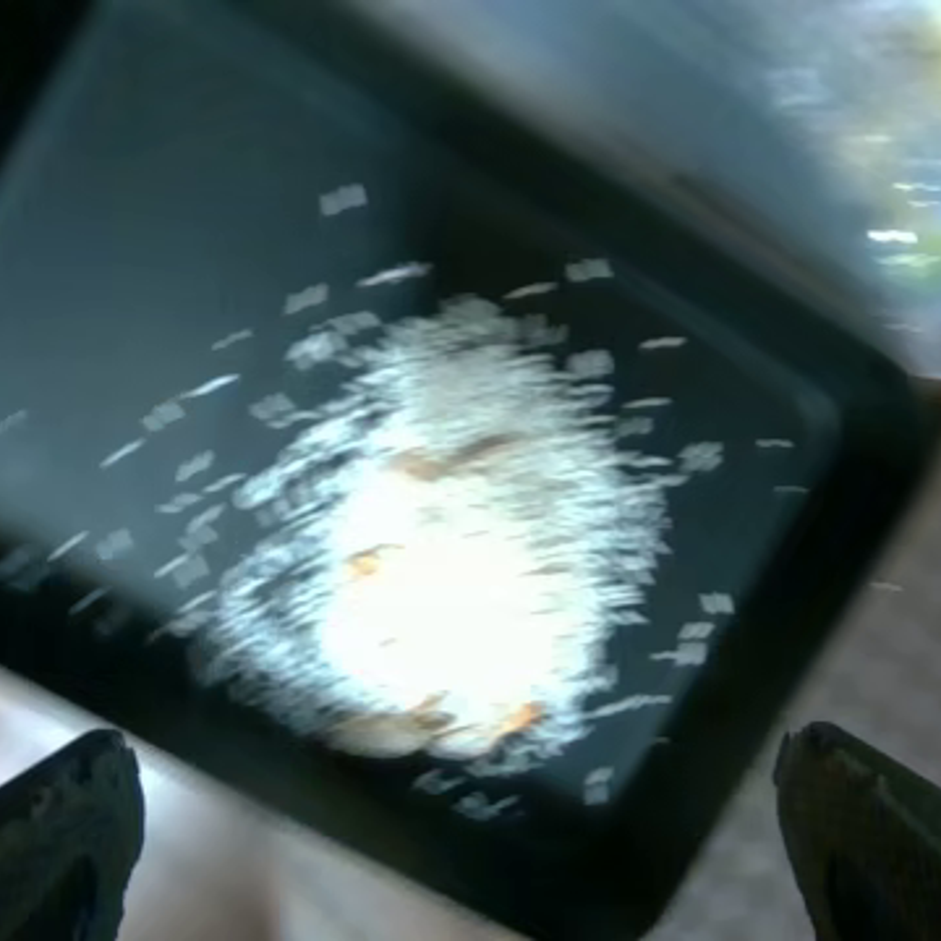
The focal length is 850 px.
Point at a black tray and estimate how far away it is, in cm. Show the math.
Location: (84, 226)
Edge pixels: (155, 743), (506, 121)
Apparent span = √((506 - 155)² + (743 - 121)²) = 714 px
True span ≈ 19.4 cm
Distance = focal length × true span / apparent span = 850 × 19.4 / 714 = 23.1 cm
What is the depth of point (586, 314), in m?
0.253
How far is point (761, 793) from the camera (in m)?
0.274
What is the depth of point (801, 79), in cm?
23.8
